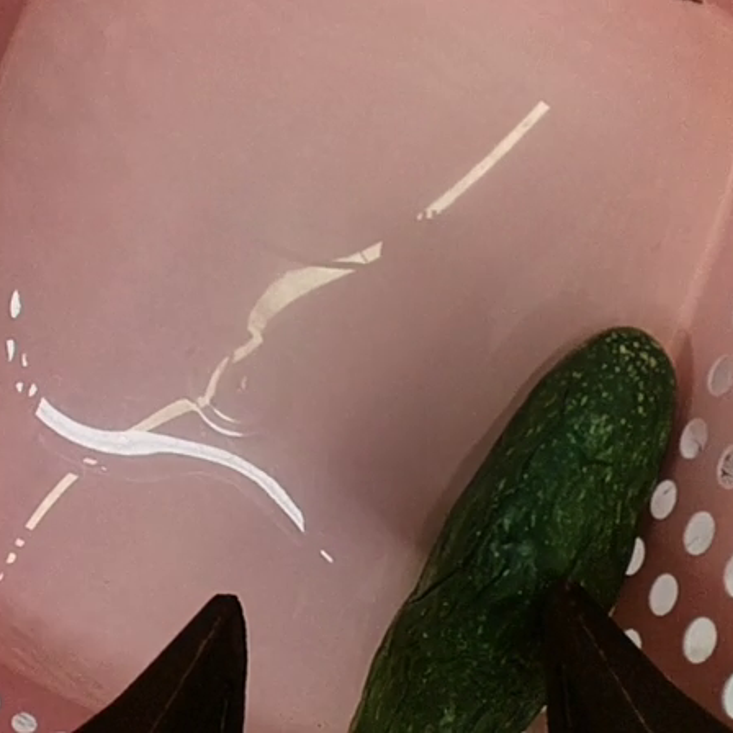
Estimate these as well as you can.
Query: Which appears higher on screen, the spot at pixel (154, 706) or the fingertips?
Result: The fingertips.
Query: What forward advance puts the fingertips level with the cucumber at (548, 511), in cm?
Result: 1.1 cm.
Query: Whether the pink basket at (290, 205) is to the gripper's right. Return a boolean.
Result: False
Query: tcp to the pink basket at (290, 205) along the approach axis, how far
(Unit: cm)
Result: 6.0 cm.
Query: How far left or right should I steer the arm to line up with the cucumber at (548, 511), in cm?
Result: 2.9 cm to the right.
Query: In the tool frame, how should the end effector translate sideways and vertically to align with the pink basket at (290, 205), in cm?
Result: 2.1 cm to the left, then 6.0 cm up.
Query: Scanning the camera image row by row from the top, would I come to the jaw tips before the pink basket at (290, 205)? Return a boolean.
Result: False.
